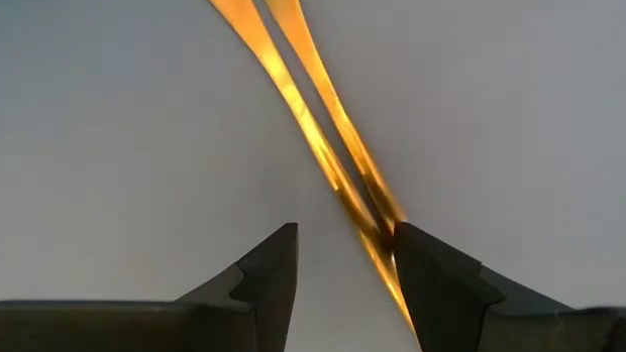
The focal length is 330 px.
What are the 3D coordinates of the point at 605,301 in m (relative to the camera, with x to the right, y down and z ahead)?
(0.119, 0.051, 0.130)

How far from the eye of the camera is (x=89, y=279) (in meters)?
0.134

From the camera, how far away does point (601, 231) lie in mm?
128

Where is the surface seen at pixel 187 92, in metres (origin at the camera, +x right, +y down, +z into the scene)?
(-0.049, -0.033, 0.127)

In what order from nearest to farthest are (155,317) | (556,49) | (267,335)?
(155,317) < (267,335) < (556,49)

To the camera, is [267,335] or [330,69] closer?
[267,335]

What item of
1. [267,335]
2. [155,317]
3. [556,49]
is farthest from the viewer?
[556,49]

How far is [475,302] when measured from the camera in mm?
61

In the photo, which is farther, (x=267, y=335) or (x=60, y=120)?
(x=60, y=120)

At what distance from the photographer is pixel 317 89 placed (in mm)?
122

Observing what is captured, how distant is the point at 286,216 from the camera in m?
0.130

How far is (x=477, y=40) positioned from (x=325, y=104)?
62 millimetres

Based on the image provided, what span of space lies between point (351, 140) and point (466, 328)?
76 millimetres

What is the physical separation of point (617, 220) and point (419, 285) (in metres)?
0.103

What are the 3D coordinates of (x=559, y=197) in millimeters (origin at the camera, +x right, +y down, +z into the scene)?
(98, 8, 128)

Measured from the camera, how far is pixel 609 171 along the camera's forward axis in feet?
0.414

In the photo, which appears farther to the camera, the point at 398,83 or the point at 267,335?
the point at 398,83

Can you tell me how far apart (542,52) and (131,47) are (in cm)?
15.7

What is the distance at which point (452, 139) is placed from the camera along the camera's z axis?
126 millimetres

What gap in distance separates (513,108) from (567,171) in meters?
0.034

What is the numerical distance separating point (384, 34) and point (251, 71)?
2.05 inches

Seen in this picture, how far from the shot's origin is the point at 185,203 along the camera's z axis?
131 millimetres

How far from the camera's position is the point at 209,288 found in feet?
0.204
